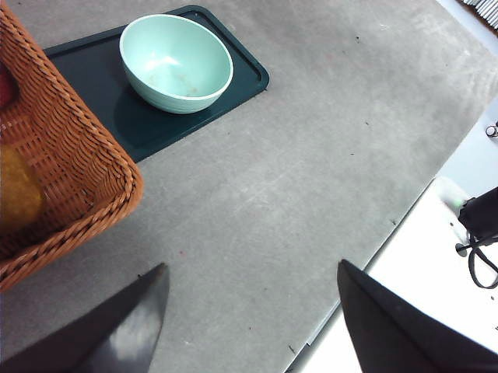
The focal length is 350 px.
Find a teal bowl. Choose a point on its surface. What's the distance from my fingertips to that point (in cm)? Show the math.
Where the fingertips would meet: at (257, 271), depth: about 12.3 cm
Teal bowl: at (179, 66), depth: about 44.6 cm
Forward = object depth - fingertip depth = 44.6 - 12.3 = 32.3 cm
Right of the fingertips: about -9.6 cm
Down from the fingertips: about -18.1 cm
Distance = sqrt(forward^2 + right^2 + down^2) = sqrt(32.3^2 + (-9.6)^2 + (-18.1)^2) = 38.2 cm
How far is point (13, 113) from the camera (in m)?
0.34
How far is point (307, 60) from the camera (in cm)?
55.9
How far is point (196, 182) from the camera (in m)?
0.39
